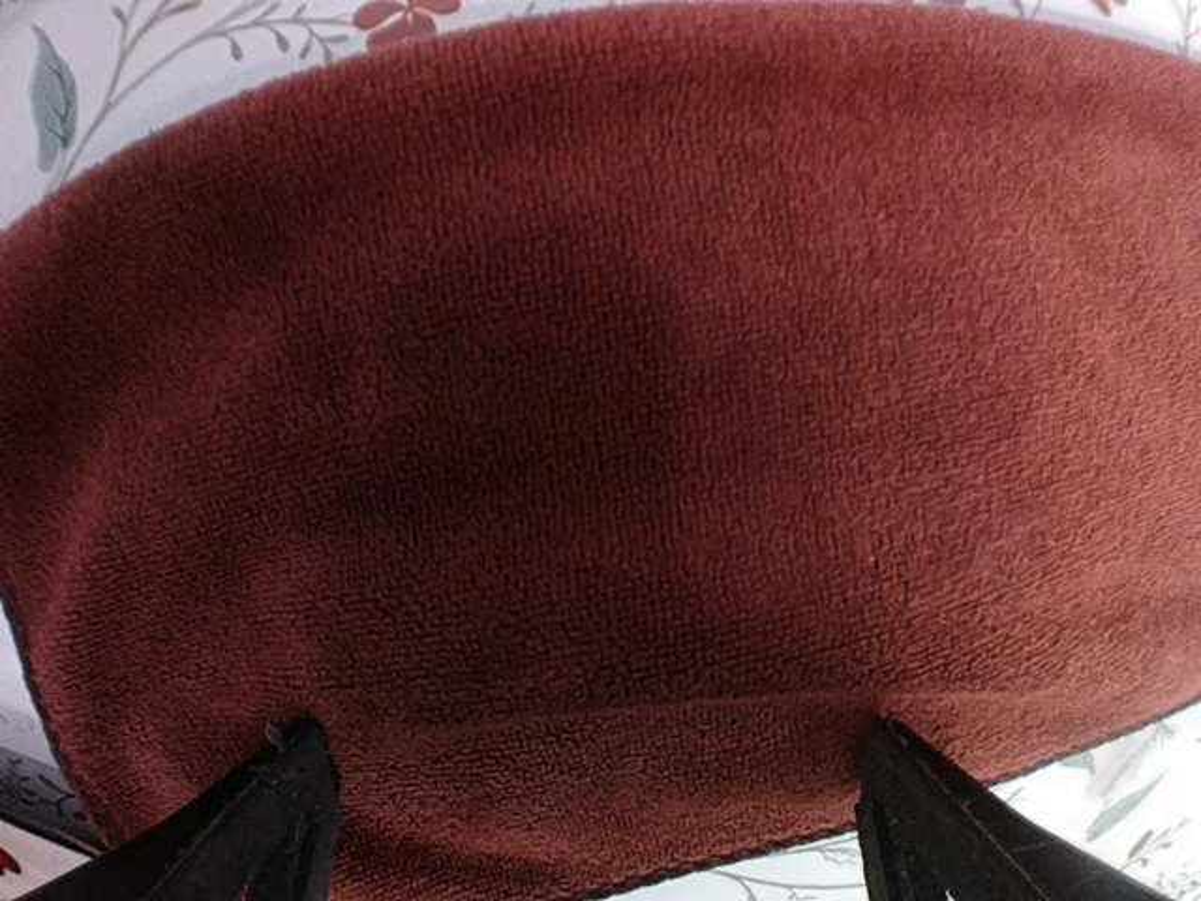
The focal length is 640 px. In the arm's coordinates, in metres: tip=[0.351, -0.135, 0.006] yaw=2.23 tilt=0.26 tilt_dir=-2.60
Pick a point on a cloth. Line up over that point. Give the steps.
Cloth: at (753, 423)
Going straight down, the gripper lands at: (597, 764)
Error right in the image ≈ 0.021 m
Error up in the image ≈ 0.056 m
Image right, in the arm's axes = (cos(yaw), sin(yaw)) = (cos(2.23), sin(2.23)) = (-0.612, 0.790)
Image up, in the arm's axes = (-sin(yaw), cos(yaw)) = (-0.790, -0.612)
Move = error right × image right + error up × image up = 0.021 × (-0.612, 0.790) + 0.056 × (-0.790, -0.612) = (-0.057, -0.018) m
New position = tip + move = (0.351, -0.135) + (-0.057, -0.018) = (0.294, -0.153) m
Length of the move = √((-0.057)² + (-0.018)²) = 0.060 m
Lined up before moving (within 0.02 m)? 0.060 ≥ 0.02, so no
